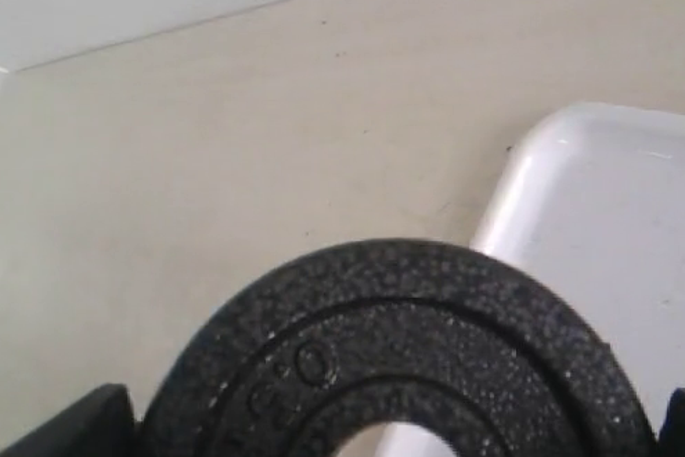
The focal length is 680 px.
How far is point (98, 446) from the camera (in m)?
0.10
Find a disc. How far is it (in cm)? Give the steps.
Pixel: (363, 335)
Endpoints: (141, 427), (648, 427)
Size in the image = 648 - 141 = 507 px
True size ≈ 7.8 cm
Depth = focal length * true size / size in the image = 680 * 7.8 / 507 = 10.5 cm
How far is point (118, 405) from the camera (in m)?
0.11
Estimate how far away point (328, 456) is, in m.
0.10
